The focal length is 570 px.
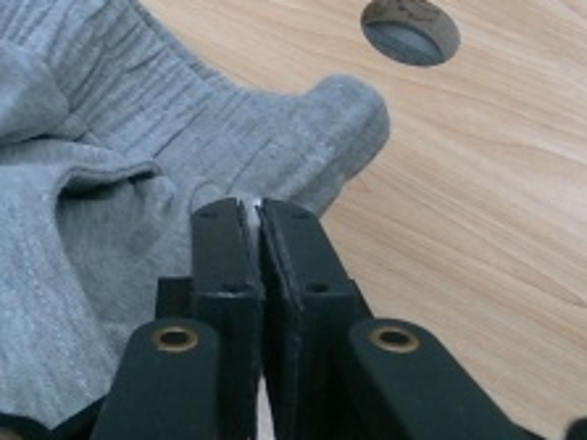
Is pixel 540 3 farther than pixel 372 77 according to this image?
Yes

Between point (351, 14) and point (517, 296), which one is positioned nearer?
point (517, 296)

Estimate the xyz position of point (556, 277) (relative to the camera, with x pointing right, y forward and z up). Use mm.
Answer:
(101, 243, -23)

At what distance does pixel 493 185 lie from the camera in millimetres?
260

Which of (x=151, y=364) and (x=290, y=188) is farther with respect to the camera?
(x=290, y=188)

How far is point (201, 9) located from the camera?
0.276 meters

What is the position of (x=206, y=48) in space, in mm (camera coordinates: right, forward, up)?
(-41, 264, 80)

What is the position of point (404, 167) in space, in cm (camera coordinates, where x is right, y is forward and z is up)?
(4.6, 25.4, 2.3)

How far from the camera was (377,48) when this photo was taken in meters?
0.289

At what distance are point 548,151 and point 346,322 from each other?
22.9 cm

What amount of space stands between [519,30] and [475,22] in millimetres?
23

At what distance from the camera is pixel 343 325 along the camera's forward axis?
0.253ft

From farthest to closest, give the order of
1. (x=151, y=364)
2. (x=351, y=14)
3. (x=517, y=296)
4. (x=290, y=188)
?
(x=351, y=14), (x=517, y=296), (x=290, y=188), (x=151, y=364)

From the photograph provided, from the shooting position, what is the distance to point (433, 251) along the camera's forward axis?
0.779 feet

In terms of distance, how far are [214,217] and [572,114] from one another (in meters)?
0.244

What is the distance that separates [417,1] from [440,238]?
0.141 meters

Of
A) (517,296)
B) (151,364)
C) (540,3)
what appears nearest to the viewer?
(151,364)

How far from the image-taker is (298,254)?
8.6cm

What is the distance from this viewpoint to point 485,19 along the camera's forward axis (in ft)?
1.021

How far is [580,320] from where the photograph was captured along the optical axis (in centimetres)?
23.7

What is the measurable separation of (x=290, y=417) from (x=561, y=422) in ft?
0.554

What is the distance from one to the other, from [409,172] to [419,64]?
6.8 cm

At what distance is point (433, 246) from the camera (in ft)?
0.782
